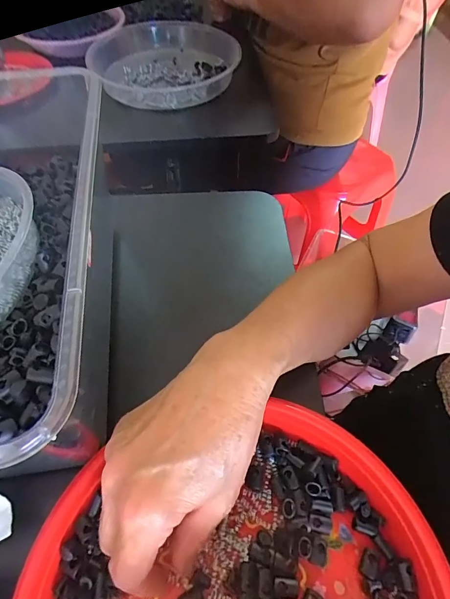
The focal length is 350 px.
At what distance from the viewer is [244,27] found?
632 millimetres

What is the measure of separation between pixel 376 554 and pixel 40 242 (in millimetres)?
312

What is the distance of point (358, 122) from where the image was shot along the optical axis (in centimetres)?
75.4

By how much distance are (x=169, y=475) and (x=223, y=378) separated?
0.054 meters

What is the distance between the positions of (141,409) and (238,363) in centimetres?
6.4

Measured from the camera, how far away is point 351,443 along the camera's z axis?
0.241 m

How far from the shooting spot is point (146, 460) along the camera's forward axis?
0.562ft

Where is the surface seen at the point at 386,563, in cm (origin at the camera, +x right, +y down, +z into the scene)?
(9.9, 16.2, 21.7)

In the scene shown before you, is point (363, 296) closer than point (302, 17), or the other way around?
point (363, 296)

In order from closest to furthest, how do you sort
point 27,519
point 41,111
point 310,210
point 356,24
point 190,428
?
point 190,428, point 27,519, point 356,24, point 41,111, point 310,210

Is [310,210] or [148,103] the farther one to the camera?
[310,210]

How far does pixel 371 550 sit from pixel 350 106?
0.748m

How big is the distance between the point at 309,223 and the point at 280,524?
80.1 cm

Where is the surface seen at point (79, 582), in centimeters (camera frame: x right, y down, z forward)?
(-8.6, 16.8, 20.9)

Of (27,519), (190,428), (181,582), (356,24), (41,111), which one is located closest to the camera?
(190,428)

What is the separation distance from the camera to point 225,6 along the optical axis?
0.632m

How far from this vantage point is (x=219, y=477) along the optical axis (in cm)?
17.7

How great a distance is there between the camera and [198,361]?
0.208 m

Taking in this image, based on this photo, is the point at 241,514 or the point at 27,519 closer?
the point at 241,514

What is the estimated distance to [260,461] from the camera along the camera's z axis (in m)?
0.249

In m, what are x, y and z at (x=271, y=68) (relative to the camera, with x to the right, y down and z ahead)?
(0.084, -0.419, 0.639)

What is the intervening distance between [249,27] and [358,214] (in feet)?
2.075

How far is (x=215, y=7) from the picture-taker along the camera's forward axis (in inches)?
26.33
